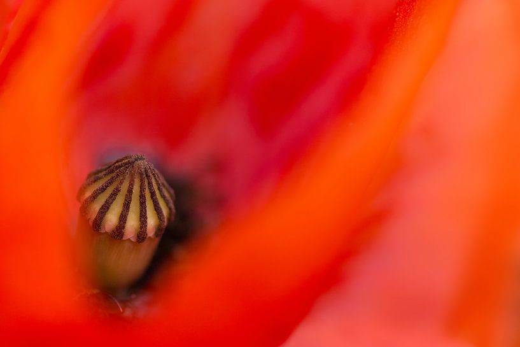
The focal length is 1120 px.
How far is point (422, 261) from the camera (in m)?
0.100
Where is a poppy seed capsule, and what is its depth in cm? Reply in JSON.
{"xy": [122, 219], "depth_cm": 10.4}
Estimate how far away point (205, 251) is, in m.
0.114
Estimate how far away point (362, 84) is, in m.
0.110
